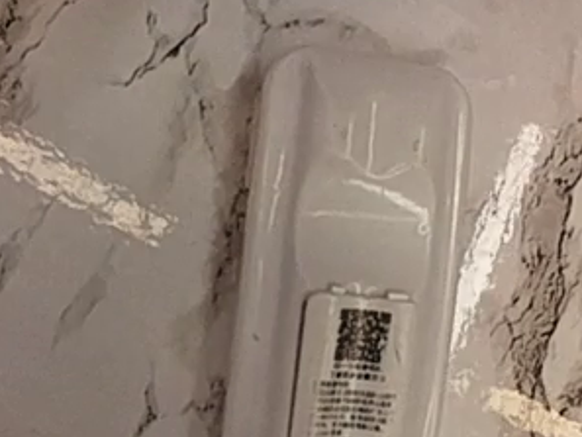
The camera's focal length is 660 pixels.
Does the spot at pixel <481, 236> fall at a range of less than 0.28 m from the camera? yes
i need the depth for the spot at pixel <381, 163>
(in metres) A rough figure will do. 0.14 m
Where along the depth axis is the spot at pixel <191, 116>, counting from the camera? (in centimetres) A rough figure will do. 15 cm
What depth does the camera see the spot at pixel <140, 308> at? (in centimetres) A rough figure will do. 15 cm
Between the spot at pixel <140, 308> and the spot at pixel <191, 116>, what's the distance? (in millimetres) 47 mm
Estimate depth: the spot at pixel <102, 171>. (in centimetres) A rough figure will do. 15 cm
